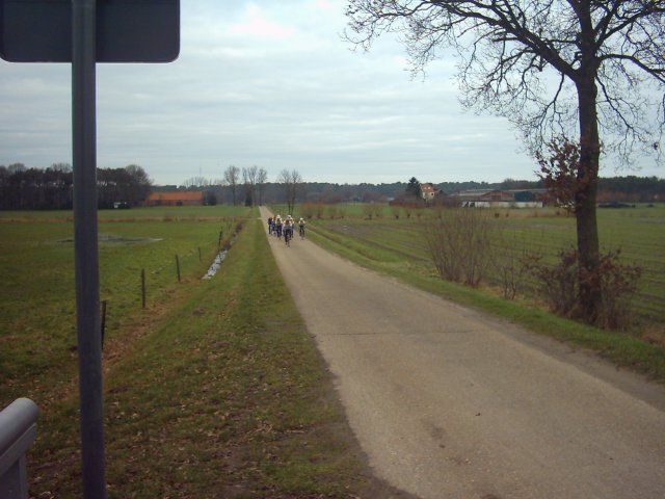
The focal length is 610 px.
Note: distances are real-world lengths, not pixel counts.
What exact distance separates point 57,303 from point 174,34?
16664mm

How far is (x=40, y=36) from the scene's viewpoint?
2578mm

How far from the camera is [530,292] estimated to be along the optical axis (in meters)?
17.5

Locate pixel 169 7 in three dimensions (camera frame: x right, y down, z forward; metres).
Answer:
(-0.70, -1.04, 2.64)

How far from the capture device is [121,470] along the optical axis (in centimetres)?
516

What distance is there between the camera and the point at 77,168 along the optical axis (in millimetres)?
2453

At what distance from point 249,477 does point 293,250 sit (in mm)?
28209

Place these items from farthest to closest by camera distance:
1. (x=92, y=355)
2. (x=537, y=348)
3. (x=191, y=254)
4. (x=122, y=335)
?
(x=191, y=254) → (x=122, y=335) → (x=537, y=348) → (x=92, y=355)

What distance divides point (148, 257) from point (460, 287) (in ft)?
68.2

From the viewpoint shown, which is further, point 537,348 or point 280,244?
point 280,244

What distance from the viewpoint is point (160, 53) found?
2.68m

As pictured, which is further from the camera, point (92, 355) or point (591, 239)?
point (591, 239)

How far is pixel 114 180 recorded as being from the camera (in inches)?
1366

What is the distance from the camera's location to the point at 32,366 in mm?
10852

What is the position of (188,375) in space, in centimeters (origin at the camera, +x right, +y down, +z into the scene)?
(-196, 172, 834)

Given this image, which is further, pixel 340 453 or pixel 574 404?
pixel 574 404

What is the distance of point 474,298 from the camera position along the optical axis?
45.0 ft

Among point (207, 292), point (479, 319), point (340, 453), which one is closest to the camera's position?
point (340, 453)

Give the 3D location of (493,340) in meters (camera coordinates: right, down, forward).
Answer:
(2.45, 1.39, 9.35)

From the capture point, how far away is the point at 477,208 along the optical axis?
67.6 ft

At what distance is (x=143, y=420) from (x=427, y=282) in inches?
474

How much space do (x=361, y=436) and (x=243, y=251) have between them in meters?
28.9

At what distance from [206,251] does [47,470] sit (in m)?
32.4
